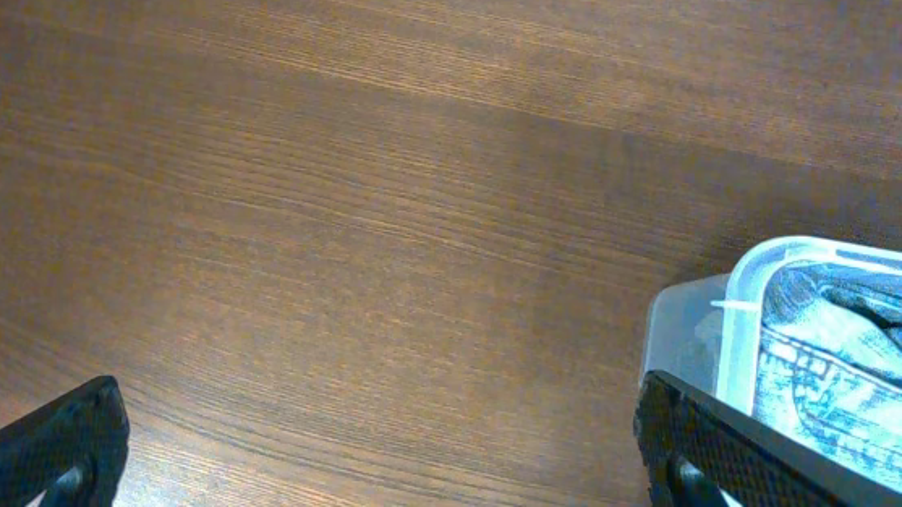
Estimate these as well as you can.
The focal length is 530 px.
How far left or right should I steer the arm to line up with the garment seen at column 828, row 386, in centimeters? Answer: right 18.6
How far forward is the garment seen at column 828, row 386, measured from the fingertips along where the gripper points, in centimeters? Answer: 9.4
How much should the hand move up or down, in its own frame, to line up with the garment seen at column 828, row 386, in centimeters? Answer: down 8.7
